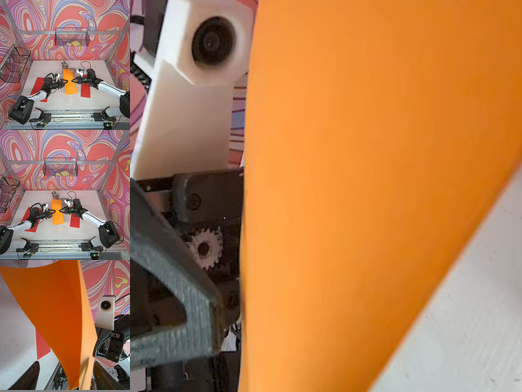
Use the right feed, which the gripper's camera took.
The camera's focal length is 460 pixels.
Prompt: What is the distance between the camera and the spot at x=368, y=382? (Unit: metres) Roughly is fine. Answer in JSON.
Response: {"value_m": 0.07}

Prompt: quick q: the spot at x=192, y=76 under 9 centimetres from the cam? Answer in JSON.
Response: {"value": false}

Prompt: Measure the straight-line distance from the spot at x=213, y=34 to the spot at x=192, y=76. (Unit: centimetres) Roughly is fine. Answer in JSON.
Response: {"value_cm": 2}

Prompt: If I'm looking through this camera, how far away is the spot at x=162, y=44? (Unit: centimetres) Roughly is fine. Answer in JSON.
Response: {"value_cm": 18}

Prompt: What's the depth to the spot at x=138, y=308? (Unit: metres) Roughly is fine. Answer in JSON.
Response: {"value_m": 0.17}

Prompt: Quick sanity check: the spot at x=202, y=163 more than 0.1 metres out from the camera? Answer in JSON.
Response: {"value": true}

